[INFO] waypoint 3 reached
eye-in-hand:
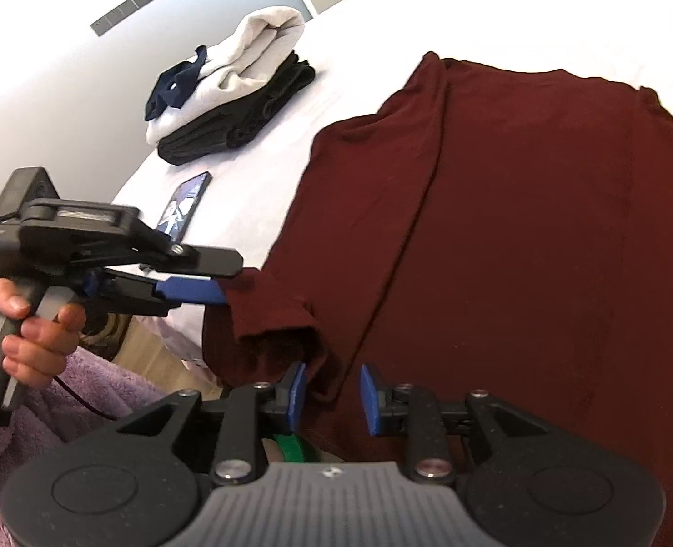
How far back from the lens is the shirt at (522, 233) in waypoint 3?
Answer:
Around 20.0 centimeters
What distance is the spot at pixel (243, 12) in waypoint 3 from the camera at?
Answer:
Around 145.6 centimeters
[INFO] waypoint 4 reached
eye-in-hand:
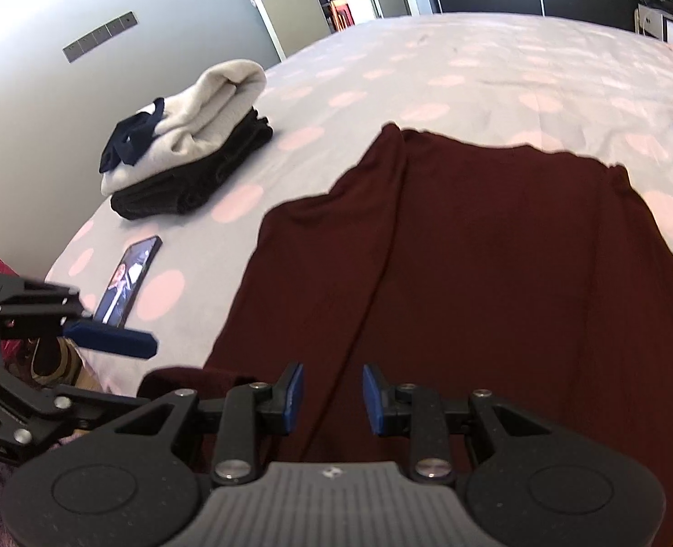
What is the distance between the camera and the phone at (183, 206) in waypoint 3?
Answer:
Around 42.6 centimeters
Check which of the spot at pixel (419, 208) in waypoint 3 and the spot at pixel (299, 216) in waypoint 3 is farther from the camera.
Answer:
The spot at pixel (299, 216) in waypoint 3
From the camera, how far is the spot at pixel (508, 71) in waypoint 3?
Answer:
Around 30.3 centimeters
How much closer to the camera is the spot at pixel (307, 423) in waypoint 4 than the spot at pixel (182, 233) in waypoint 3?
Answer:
19.3 centimeters
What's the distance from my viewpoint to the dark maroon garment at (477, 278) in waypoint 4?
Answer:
Around 23.6 centimeters
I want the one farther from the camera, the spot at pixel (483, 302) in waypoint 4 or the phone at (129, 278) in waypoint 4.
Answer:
The phone at (129, 278) in waypoint 4
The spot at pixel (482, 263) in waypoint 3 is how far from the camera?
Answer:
Around 20.2 centimeters
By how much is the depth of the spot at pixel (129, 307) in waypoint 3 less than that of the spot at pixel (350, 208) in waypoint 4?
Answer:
10.5 centimeters
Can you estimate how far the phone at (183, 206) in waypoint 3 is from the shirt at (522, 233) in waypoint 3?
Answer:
Around 40.5 centimeters
